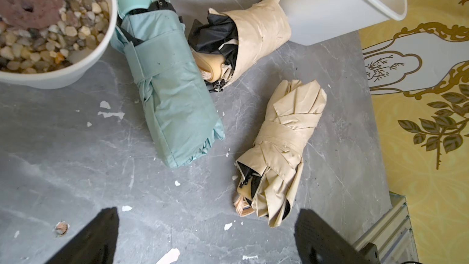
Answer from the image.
Prompt: Compute the distance from the fingertips to the tied beige umbrella at (269,165).
A: 31.1 cm
B: 8.6 cm
C: 59.1 cm
D: 16.3 cm
Response: D

Prompt: The teal umbrella at (183,120) within 20 cm of the fingers' ends?
A: No
B: Yes
Response: B

